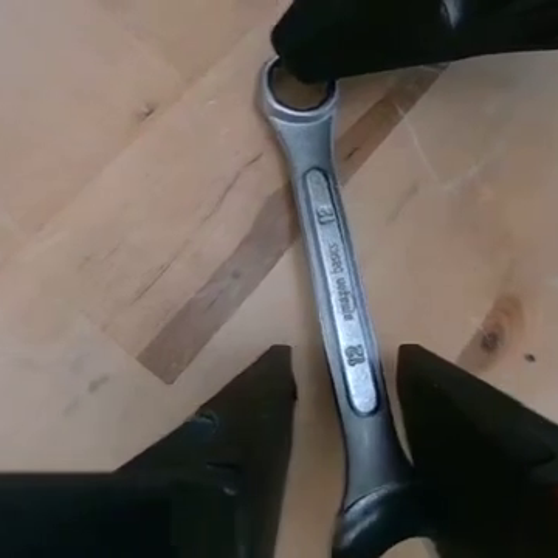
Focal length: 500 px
1. Lateral offset, tool tip to the slim silver wrench @ (x=378, y=470)? Use m. Use a full sentence.
The sideways correction needed to align the end effector with the slim silver wrench @ (x=378, y=470) is 0.004 meters to the right.
2. Compute the depth of the slim silver wrench @ (x=378, y=470) in camera coordinates. Use m. Use a full sentence.
Relative to the camera, the slim silver wrench @ (x=378, y=470) sits at a depth of 0.085 meters.
3. In the wrist image, what vertical offset does the slim silver wrench @ (x=378, y=470) have from the end effector's pointing axis? Use m. Use a full sentence.
The gripper's vertical error to the slim silver wrench @ (x=378, y=470), expressed in its own frame, is 0.003 meters down.
